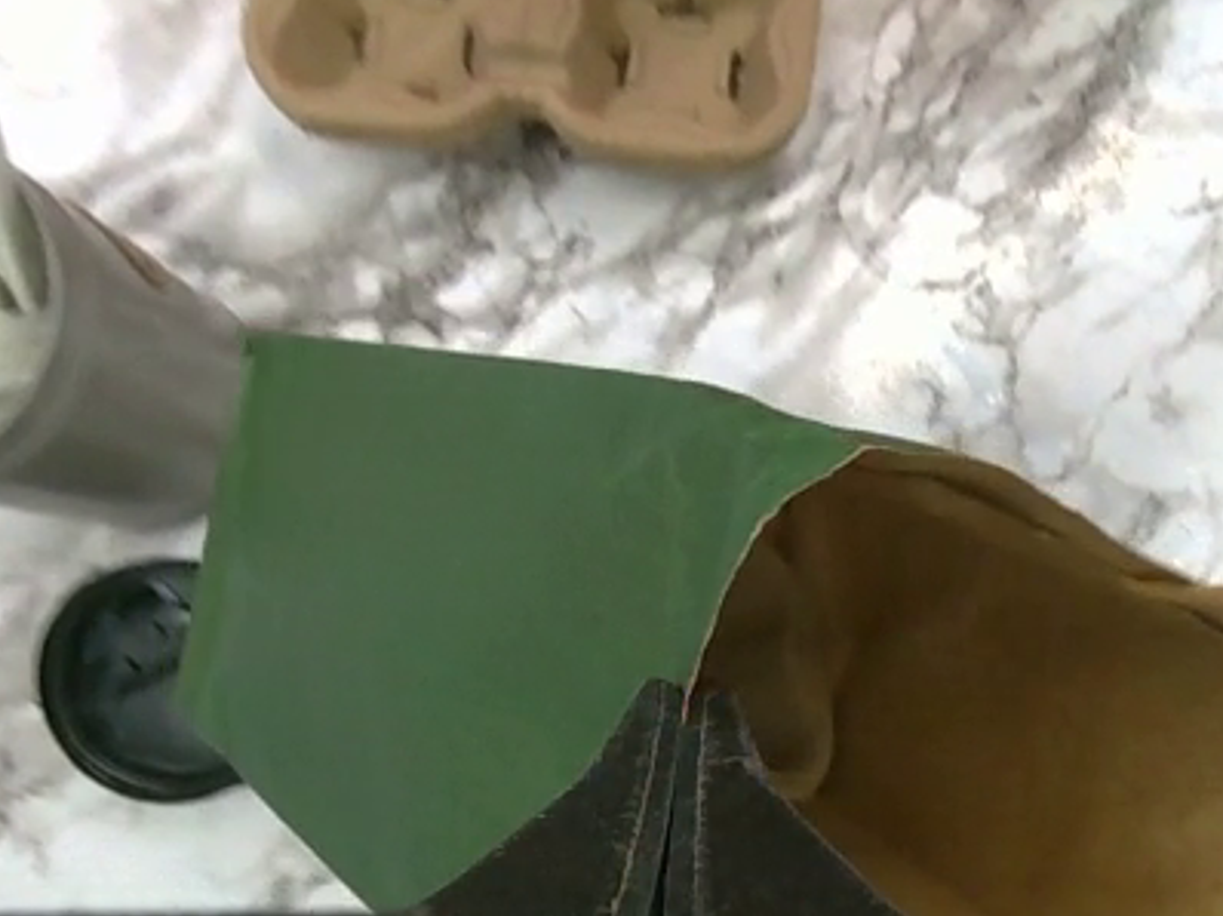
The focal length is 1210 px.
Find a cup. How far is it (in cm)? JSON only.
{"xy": [121, 431], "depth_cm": 40.8}
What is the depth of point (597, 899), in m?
0.081
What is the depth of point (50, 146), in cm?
51.0
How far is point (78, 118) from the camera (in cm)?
51.1
